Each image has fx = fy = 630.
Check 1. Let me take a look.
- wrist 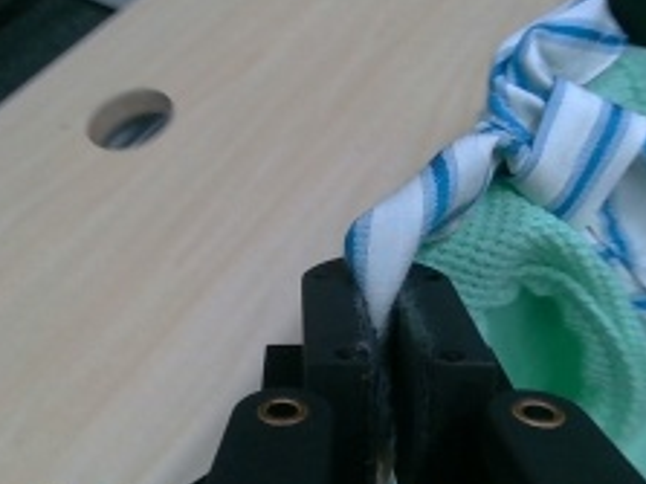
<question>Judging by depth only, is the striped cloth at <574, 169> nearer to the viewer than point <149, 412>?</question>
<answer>yes</answer>
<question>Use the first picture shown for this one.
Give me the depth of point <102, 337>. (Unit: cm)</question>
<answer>26.9cm</answer>
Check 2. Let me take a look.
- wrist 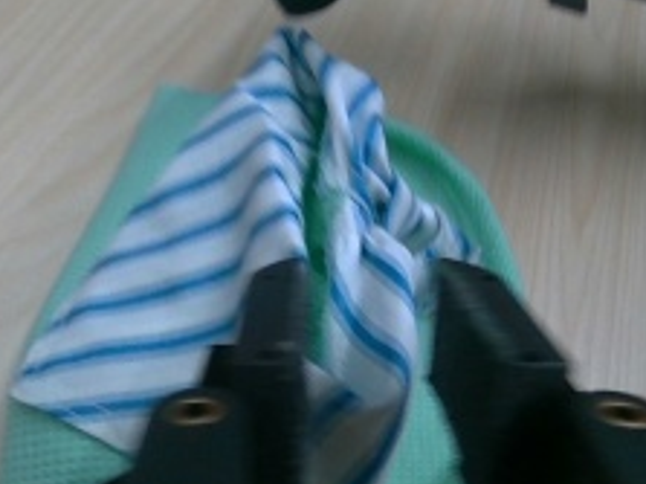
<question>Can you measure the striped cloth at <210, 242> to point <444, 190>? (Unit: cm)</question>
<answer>11.9cm</answer>
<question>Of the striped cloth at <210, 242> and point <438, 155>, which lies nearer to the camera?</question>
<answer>the striped cloth at <210, 242></answer>
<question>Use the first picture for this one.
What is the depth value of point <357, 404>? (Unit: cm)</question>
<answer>7.5cm</answer>
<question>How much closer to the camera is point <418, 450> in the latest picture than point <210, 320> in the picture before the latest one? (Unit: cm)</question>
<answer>8.4cm</answer>
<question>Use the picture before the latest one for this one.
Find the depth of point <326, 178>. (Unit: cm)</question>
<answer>30.9cm</answer>
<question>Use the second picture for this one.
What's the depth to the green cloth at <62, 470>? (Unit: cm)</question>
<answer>15.9cm</answer>
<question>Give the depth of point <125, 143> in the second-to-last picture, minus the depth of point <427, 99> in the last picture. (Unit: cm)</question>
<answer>6.6cm</answer>
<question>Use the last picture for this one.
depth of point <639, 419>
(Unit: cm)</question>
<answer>6.8cm</answer>
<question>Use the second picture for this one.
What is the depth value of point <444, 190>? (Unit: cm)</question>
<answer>24.4cm</answer>
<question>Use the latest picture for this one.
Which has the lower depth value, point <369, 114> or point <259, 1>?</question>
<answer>point <369, 114></answer>
